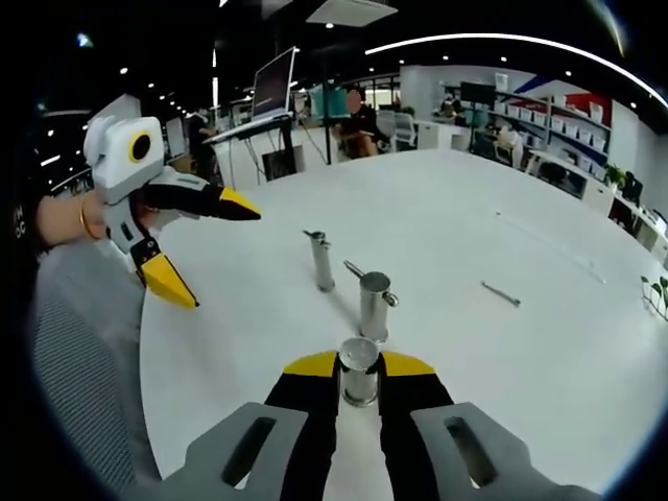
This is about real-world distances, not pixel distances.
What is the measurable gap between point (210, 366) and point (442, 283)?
0.242m

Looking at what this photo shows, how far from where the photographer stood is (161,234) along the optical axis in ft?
1.197

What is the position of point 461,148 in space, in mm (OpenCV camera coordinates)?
(2012, -1880, 3226)

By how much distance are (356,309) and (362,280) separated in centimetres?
7.1

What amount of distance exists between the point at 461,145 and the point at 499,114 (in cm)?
190.8

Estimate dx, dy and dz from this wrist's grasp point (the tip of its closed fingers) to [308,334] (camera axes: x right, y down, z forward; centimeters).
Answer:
(-3.8, 0.7, 5.5)

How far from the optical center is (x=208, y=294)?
22.0cm

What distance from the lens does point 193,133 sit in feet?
7.578

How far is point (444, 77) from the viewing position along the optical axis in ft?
11.990

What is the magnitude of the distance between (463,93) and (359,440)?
170.71 inches

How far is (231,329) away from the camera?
184mm

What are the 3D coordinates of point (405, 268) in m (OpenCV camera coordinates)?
(0.065, 0.016, 0.244)

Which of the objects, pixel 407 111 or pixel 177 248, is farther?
pixel 407 111

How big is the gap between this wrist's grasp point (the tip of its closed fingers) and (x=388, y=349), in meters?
0.052

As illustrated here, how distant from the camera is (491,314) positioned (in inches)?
7.09

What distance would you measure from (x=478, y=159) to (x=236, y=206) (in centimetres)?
94.1

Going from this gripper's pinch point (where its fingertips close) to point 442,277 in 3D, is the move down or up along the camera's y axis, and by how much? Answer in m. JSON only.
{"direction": "up", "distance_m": 0.037}

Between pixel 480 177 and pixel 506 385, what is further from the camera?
pixel 480 177

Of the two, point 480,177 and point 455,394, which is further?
point 480,177

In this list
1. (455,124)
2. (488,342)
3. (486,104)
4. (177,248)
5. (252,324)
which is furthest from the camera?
(455,124)

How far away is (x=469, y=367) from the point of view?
141 millimetres

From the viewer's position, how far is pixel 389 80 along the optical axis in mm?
4331

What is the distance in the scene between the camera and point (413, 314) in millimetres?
192

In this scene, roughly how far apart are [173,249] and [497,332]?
1.573 ft

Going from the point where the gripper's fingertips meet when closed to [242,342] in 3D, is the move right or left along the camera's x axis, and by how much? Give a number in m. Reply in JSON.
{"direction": "left", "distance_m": 0.099}

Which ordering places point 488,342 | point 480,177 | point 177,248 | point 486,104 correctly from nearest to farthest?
point 488,342
point 177,248
point 480,177
point 486,104

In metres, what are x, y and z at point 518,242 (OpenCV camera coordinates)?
(0.267, -0.019, 0.273)
